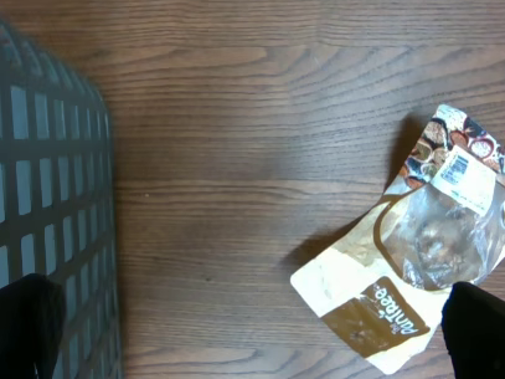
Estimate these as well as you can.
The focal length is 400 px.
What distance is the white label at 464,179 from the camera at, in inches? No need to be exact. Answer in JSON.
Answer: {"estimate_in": 13}
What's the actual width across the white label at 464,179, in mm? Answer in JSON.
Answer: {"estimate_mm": 48}
